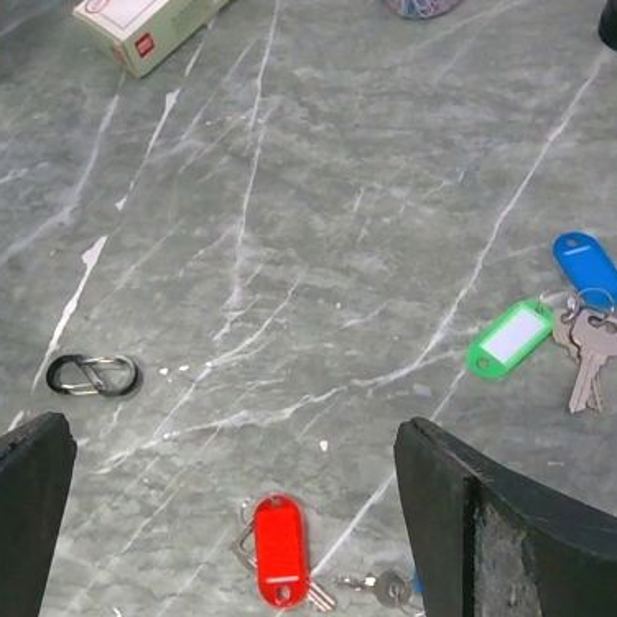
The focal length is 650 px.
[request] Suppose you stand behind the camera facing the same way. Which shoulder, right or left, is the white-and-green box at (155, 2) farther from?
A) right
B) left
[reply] A
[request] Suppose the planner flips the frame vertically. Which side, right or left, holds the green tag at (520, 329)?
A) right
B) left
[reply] A
